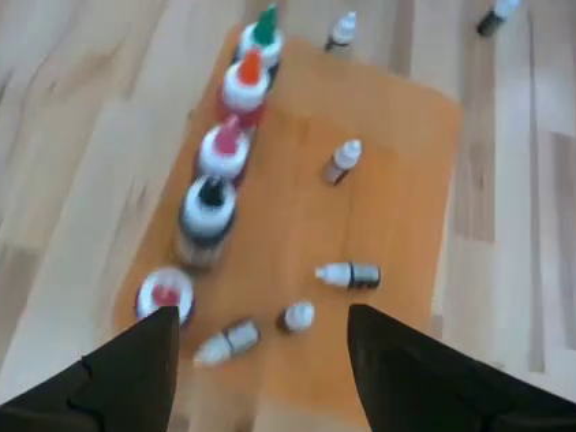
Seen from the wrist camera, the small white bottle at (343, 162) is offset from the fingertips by 8.0 centimeters to the right.
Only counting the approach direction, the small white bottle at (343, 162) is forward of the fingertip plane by 25.2 centimeters.
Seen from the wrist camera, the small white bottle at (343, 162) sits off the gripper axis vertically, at 0.2 centimeters up.
